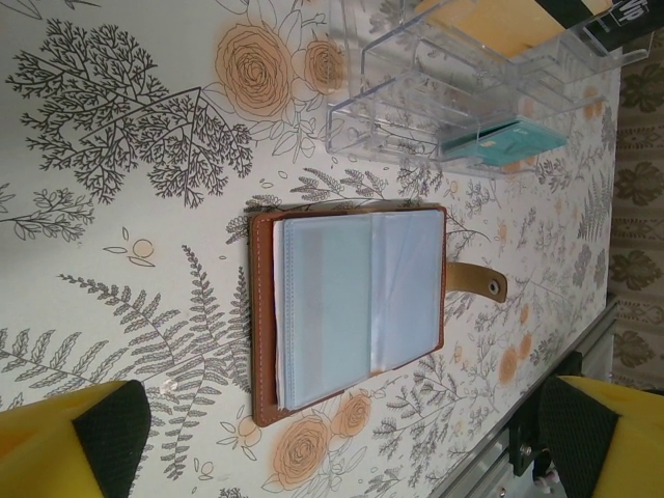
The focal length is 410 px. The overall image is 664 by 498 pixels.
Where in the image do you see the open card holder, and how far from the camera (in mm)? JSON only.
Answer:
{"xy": [353, 311], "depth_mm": 221}

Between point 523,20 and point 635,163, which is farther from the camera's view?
point 635,163

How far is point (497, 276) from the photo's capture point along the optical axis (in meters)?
0.275

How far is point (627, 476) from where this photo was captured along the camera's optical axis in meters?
0.066

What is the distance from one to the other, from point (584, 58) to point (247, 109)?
225mm

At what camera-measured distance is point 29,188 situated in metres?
0.128

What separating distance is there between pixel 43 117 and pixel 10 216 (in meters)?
0.033

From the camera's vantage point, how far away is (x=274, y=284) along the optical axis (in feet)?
0.618

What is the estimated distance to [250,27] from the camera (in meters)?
0.174

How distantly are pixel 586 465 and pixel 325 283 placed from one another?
14.0 cm

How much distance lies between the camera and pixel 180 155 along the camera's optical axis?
0.522 ft

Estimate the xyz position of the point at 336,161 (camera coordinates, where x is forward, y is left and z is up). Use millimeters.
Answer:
(216, -1, 47)

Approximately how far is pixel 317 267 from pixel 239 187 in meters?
0.054

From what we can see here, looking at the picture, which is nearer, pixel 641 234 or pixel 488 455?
pixel 488 455

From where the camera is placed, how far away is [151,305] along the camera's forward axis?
0.158 metres

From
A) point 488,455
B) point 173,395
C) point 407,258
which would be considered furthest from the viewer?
point 488,455

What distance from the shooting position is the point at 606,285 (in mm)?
688

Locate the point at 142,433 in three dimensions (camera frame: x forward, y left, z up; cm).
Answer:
(9.2, 4.4, -4.2)
